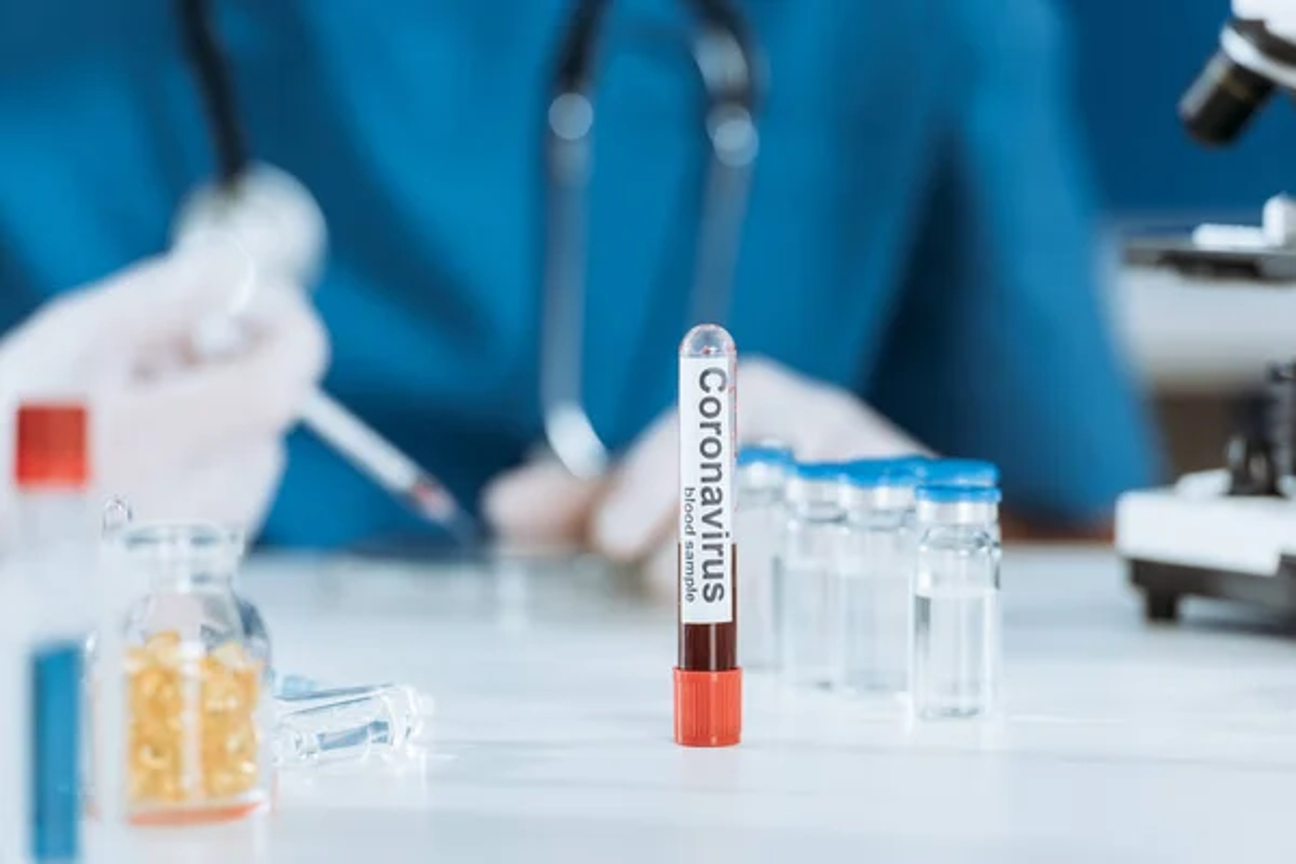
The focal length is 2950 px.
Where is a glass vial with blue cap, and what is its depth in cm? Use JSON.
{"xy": [875, 579], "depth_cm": 71.3}
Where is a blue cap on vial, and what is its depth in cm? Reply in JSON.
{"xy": [955, 471], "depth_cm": 69.3}
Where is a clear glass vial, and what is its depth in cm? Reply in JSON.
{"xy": [193, 679], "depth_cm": 58.6}
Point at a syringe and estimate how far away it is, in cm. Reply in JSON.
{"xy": [297, 258], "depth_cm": 100.8}
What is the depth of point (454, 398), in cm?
109.3
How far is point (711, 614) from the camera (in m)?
0.660
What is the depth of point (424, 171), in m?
1.068
